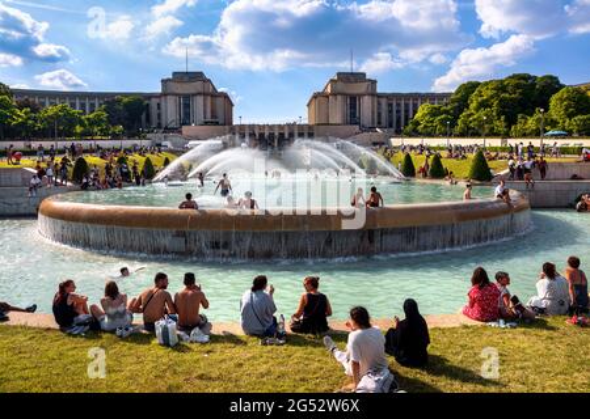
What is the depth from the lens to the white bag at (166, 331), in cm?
676.6
